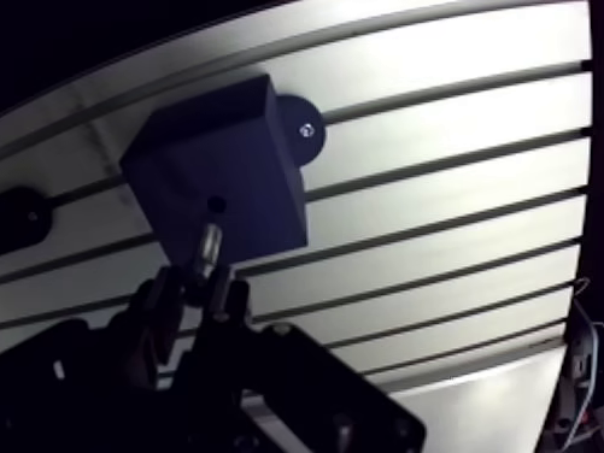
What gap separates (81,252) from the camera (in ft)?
1.083

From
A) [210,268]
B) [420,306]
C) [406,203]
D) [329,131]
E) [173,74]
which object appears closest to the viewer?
[210,268]

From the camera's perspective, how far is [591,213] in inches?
59.70

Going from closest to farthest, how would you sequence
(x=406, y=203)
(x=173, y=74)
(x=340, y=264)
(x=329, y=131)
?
1. (x=173, y=74)
2. (x=329, y=131)
3. (x=406, y=203)
4. (x=340, y=264)

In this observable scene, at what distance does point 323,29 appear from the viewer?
24.6 centimetres

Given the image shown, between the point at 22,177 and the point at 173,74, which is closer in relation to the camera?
the point at 173,74

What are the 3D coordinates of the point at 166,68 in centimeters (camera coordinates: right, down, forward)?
(-7.7, -9.2, 24.9)

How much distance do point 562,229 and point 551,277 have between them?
0.052 metres

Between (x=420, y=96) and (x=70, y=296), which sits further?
(x=70, y=296)

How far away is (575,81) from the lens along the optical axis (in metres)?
0.259

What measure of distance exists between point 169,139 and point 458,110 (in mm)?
175

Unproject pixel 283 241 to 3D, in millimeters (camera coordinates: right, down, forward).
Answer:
(-9, 8, 237)

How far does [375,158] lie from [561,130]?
13.6 centimetres

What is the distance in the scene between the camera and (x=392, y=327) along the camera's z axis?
14.97 inches

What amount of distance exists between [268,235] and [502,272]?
21.8cm

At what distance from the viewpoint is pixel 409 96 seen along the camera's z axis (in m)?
0.272

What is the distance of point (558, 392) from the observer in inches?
18.05

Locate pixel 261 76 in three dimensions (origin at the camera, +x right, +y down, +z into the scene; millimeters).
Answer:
(-23, -86, 254)

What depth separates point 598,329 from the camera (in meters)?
1.896

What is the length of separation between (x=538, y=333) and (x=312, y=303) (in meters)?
0.231

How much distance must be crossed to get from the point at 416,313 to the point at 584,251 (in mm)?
1631

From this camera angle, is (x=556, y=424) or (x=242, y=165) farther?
(x=556, y=424)

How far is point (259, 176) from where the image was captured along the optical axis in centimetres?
21.6
